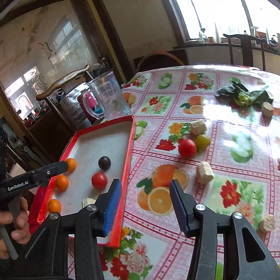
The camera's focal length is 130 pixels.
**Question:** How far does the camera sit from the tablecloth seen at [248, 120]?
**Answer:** 225 mm.

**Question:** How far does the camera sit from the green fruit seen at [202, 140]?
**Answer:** 214 mm.

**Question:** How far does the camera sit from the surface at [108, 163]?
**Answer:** 261 mm.

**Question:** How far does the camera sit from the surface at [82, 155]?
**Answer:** 338 mm.

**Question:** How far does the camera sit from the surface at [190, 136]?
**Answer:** 257 mm.

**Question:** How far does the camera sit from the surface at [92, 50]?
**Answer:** 1348 mm.

